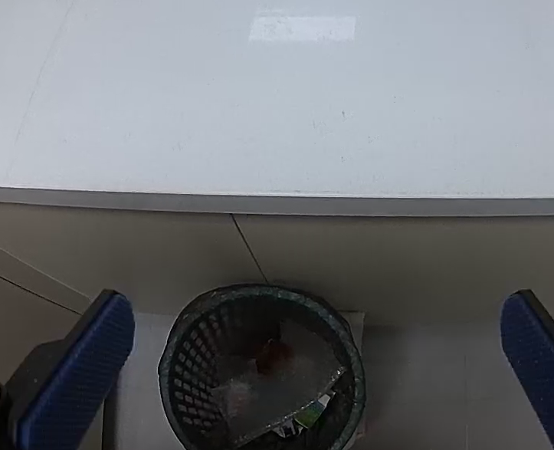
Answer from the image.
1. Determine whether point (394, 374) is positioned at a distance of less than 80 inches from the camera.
Yes.
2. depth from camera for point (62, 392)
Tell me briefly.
I'd say 3.2 inches.
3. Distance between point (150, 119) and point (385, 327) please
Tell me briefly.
About 35.4 inches.
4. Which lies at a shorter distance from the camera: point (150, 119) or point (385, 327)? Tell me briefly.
That's point (150, 119).
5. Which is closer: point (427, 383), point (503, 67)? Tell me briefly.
Pretty sure it's point (503, 67).
